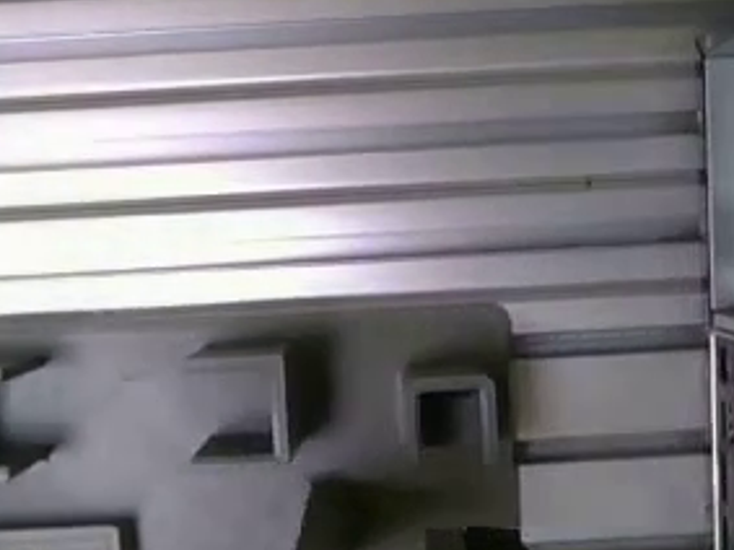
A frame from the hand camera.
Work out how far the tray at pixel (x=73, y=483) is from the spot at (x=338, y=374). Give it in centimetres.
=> around 10.4 centimeters
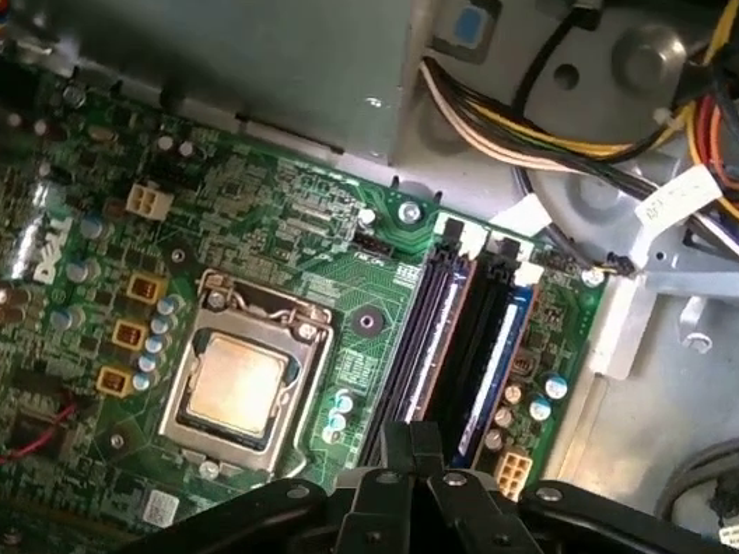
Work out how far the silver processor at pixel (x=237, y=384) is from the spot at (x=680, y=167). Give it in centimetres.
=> around 18.4 centimeters
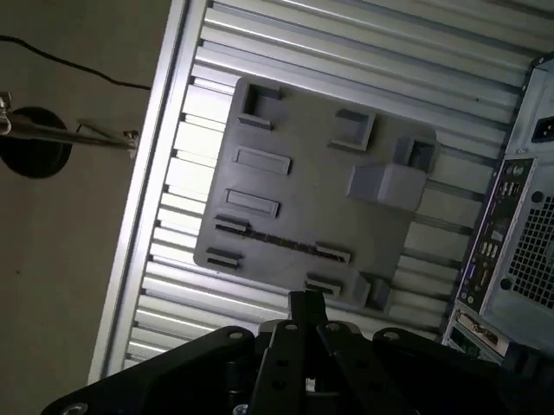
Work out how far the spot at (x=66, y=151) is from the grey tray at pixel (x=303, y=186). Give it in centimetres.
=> around 105.2 centimeters
